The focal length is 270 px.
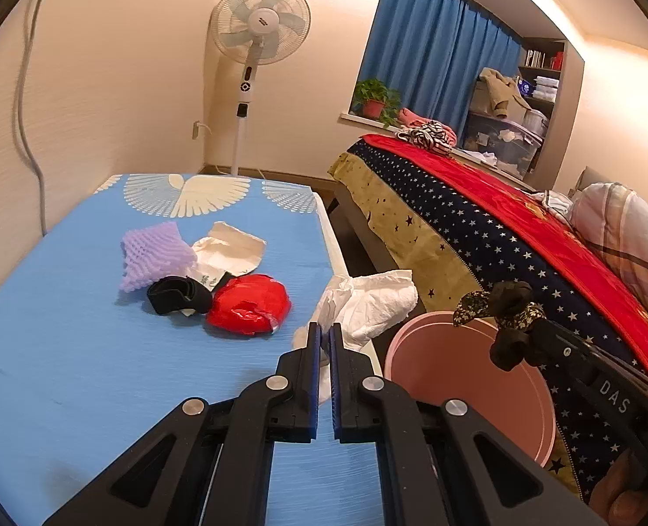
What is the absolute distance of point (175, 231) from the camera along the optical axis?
0.31m

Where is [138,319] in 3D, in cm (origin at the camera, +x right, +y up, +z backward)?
(-17.8, -5.4, -21.0)

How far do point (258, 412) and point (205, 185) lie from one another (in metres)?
0.50

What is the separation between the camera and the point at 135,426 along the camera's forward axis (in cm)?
13.1

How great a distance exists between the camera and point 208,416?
0.06 meters

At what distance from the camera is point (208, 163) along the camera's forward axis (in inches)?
54.91

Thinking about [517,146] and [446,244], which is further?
[517,146]

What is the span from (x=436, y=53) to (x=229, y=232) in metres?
2.49

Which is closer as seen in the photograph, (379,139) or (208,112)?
(379,139)

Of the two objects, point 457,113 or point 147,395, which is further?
point 457,113

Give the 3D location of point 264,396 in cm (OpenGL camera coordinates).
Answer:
(-1.7, -3.8, -6.9)

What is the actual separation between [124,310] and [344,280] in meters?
0.22

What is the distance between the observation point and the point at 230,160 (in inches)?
55.41

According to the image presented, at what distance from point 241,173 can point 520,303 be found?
4.925 feet

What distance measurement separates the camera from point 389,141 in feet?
2.98

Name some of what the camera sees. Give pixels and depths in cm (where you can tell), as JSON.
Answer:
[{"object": "red wrapper", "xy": [248, 303], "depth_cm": 23.0}, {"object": "bin", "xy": [469, 384], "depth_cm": 34.4}, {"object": "cable", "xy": [19, 108]}, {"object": "black band", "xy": [177, 293]}, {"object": "standing fan", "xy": [255, 44], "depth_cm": 87.0}, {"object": "purple foam net", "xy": [154, 253]}]

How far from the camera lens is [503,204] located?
44.7cm

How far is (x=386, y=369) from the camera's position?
9.32 inches
